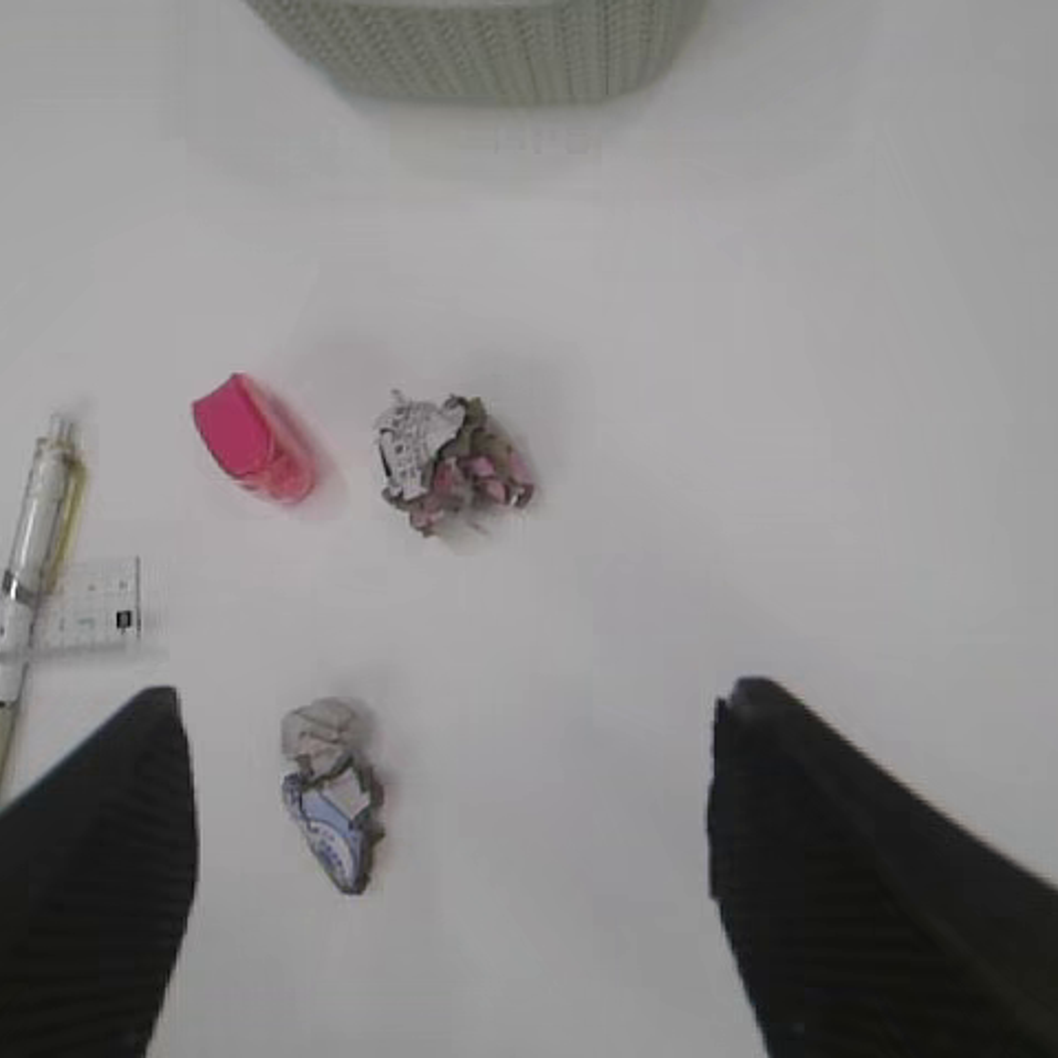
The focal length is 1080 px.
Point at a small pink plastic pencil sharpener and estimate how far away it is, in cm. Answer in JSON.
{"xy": [247, 435], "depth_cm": 30.5}
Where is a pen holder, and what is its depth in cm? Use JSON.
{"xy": [512, 54], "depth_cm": 29.8}
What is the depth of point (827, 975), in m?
0.089
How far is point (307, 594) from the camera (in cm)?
33.2
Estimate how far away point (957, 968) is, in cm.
6.8
